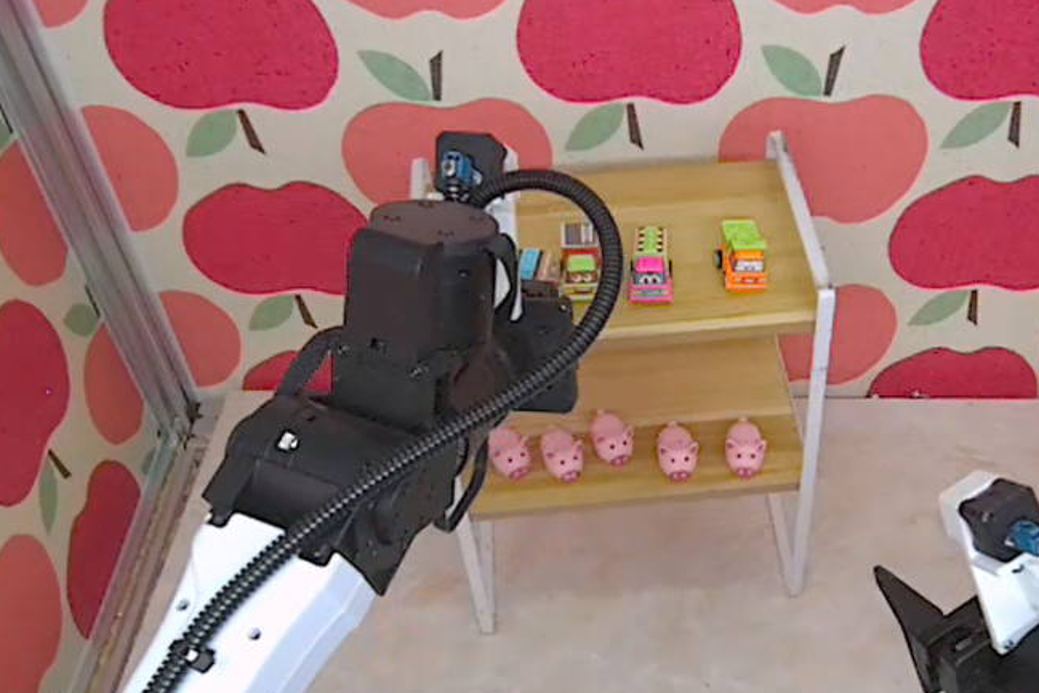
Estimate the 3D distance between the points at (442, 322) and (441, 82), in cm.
57.9
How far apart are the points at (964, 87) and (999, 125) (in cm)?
6.3
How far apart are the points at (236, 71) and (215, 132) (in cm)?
6.6
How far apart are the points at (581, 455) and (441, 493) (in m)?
0.440
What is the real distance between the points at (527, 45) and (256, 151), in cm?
26.7
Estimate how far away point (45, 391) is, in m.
1.081
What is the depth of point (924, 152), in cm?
106.3
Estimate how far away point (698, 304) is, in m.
0.842
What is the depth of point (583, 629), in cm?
106.3
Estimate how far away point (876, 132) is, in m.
1.038
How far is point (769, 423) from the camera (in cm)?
98.9
